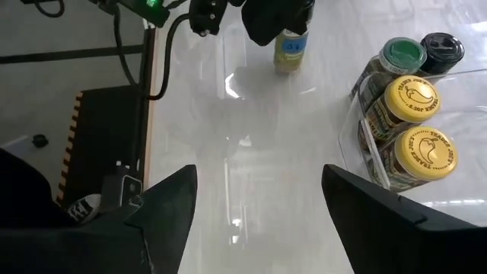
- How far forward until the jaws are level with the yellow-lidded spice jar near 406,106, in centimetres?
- The yellow-lidded spice jar near 406,106: 13.8 centimetres.
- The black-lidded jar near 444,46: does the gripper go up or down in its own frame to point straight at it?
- In the gripper frame, pointing straight at the black-lidded jar near 444,46 requires the gripper to move up.
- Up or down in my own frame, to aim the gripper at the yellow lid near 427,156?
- To aim directly at the yellow lid near 427,156, the end effector must shift, in its own frame, down.
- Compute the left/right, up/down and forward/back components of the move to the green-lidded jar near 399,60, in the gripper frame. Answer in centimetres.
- You'd move 16.1 centimetres to the right, 3.9 centimetres up and 18.5 centimetres forward.
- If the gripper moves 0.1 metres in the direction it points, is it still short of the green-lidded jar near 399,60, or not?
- Yes
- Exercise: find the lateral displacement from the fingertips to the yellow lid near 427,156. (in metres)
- My estimate is 0.153 metres to the right.
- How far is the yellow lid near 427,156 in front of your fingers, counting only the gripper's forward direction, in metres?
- Roughly 0.102 metres.
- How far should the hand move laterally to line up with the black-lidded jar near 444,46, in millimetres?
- 214 millimetres to the right, more or less.
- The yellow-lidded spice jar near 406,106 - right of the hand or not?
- Yes
